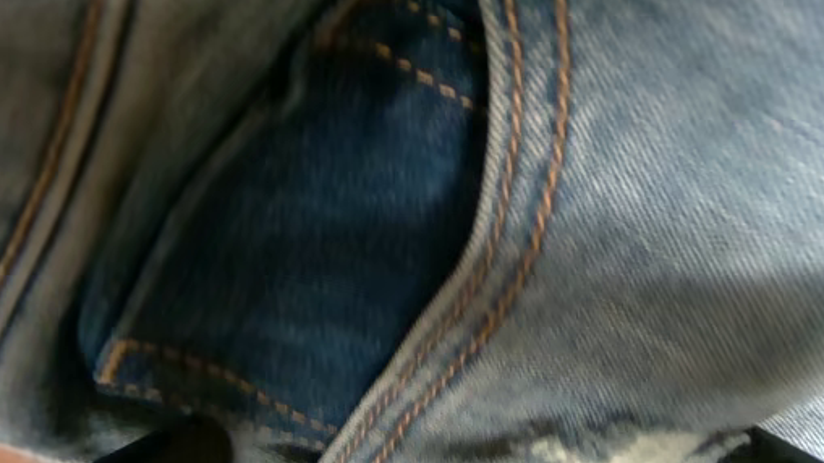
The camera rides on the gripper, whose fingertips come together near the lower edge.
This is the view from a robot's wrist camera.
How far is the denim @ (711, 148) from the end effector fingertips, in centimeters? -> 6.4
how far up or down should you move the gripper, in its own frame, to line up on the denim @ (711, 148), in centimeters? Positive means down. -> -5.2
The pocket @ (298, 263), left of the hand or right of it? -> left
